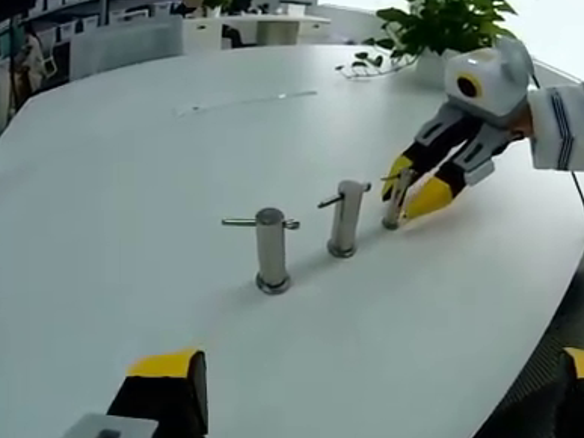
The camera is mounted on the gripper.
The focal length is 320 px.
The scene depth at the surface at (298, 83) is 683 mm.
Checking the surface at (445, 345) against the surface at (133, 180), the one with less depth is the surface at (445, 345).
In this image, the depth of the surface at (332, 103) is roughly 587 mm.
Between the surface at (166, 361) and the surface at (388, 180), the greater distance from the camera belongs to the surface at (388, 180).
Seen from the camera, the surface at (189, 159) lies at a depth of 395 mm.
